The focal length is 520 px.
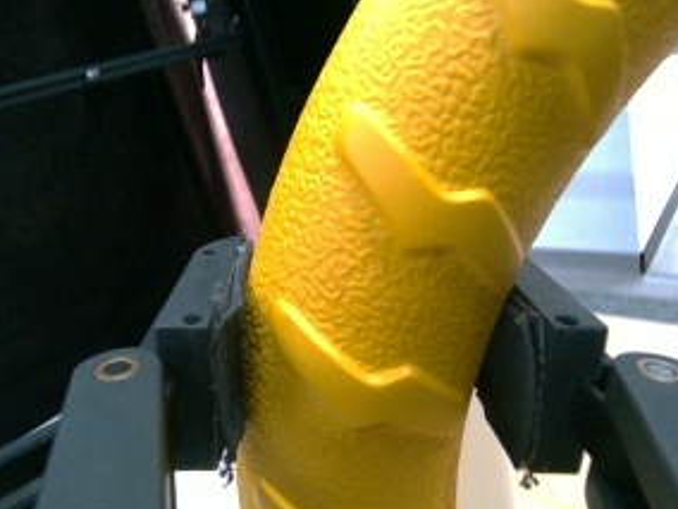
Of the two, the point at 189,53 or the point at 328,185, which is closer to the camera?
the point at 328,185

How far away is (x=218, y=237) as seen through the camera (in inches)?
61.97

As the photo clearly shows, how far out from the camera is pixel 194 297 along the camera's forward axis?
3.08 inches

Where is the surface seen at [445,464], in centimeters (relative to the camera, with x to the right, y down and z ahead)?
(1.7, 3.3, 8.2)

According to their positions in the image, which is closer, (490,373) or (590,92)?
(590,92)

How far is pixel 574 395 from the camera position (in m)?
0.07

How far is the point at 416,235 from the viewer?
0.06 m

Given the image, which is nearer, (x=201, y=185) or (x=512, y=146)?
(x=512, y=146)

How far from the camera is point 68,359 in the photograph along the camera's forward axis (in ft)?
4.16

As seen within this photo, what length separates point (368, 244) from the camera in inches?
2.59

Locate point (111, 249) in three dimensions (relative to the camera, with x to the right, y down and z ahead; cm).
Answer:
(-59.0, -1.3, 131.0)

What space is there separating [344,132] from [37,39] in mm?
1358

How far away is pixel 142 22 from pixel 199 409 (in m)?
1.48

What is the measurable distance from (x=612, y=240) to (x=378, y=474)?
1.86 meters

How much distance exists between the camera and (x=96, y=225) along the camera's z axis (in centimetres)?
127.6

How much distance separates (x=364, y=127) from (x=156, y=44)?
148.1 cm

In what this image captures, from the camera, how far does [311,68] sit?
4.904ft

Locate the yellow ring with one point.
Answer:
[404,273]
